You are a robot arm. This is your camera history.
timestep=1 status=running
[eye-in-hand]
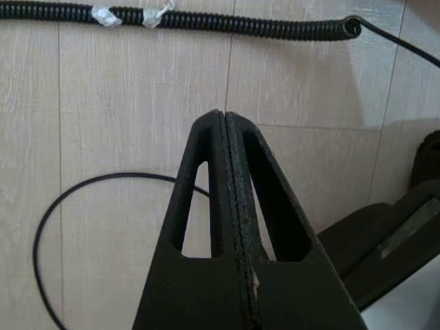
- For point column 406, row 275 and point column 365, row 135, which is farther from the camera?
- Point column 365, row 135.
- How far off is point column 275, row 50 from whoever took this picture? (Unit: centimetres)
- 51.9 cm.
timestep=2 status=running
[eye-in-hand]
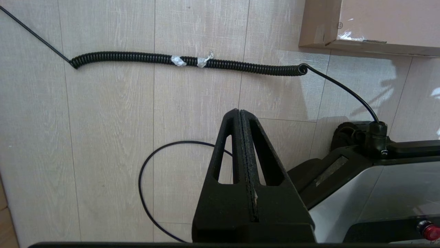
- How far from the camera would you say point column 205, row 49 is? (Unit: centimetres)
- 50.3 cm.
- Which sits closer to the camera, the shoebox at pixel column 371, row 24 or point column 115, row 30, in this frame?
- The shoebox at pixel column 371, row 24.
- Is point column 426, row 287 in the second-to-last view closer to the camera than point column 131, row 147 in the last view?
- Yes.
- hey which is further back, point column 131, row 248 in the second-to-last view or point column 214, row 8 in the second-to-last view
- Point column 131, row 248 in the second-to-last view.
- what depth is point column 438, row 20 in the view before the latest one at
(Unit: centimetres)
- 51.9 cm.
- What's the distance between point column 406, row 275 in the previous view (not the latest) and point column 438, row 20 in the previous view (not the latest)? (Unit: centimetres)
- 31.1 cm.
